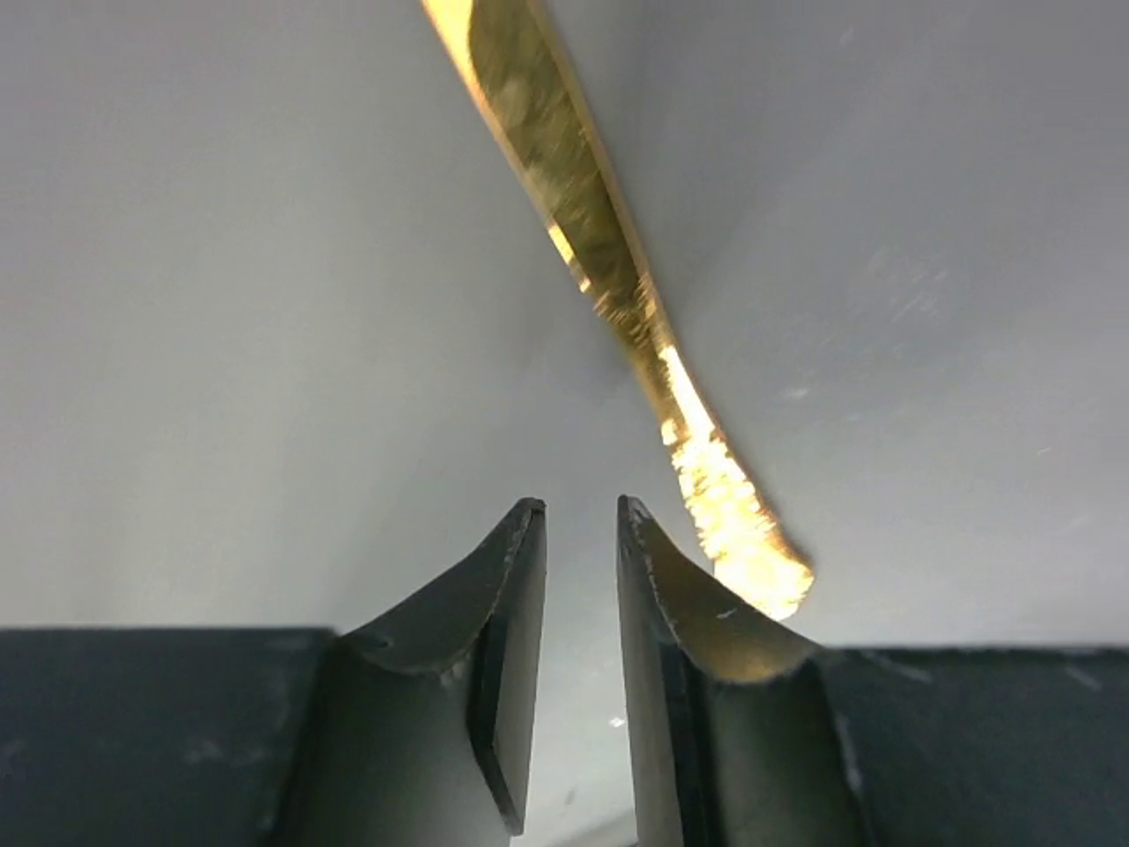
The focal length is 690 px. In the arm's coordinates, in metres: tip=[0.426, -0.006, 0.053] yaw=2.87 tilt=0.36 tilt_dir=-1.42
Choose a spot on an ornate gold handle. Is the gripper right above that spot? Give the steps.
Ornate gold handle: at (503, 48)
Where the gripper would land: (600, 428)
Gap right in the picture ≈ -0.019 m
Gap up in the picture ≈ 0.088 m
Picture right, in the arm's axes = (cos(yaw), sin(yaw)) = (cos(2.87), sin(2.87)) = (-0.963, 0.268)
Picture up, in the arm's axes = (-sin(yaw), cos(yaw)) = (-0.268, -0.963)
Move = gap right × picture right + gap up × picture up = -0.019 × (-0.963, 0.268) + 0.088 × (-0.268, -0.963) = (-0.005, -0.090) m
Goal = tip + move = (0.426, -0.006) + (-0.005, -0.090) = (0.421, -0.096) m
Distance to move = √((-0.005)² + (-0.090)²) = 0.090 m
Lined up (within 0.02 m)? 0.090 ≥ 0.02, so no
